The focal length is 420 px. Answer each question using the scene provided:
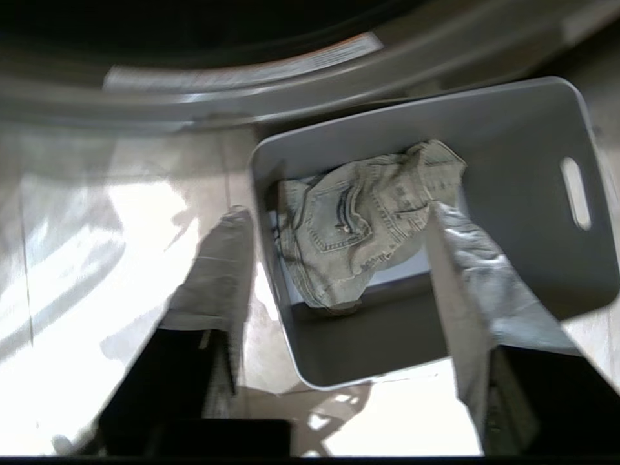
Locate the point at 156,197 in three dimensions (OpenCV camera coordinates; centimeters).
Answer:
(-25.3, -5.7, 68.6)

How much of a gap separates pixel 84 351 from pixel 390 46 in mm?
641

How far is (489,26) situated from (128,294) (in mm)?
621

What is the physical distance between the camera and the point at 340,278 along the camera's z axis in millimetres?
630

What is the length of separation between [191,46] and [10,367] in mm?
624

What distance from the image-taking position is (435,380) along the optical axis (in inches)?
28.45

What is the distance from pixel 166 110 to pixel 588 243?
480mm

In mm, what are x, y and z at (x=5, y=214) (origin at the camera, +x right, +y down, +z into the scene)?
(-492, -29, 664)

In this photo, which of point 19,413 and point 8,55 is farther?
point 19,413

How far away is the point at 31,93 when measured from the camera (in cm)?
34.3

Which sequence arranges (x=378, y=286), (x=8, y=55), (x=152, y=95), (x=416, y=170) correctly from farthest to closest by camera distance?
(x=378, y=286), (x=416, y=170), (x=152, y=95), (x=8, y=55)

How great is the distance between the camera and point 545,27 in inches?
12.87

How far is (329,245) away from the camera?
2.101 ft

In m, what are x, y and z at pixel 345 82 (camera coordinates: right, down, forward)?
(0.034, -0.142, 0.398)

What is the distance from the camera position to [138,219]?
68.3cm

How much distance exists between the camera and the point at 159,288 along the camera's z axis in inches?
26.94

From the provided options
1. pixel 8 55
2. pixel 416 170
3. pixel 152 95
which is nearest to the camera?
pixel 8 55

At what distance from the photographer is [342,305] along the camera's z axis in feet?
2.175

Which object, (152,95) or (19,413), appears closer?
(152,95)

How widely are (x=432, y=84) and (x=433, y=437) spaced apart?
60.2 cm

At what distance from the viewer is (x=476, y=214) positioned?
68.1 centimetres

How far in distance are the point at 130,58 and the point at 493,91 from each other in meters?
0.354

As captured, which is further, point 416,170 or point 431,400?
point 431,400
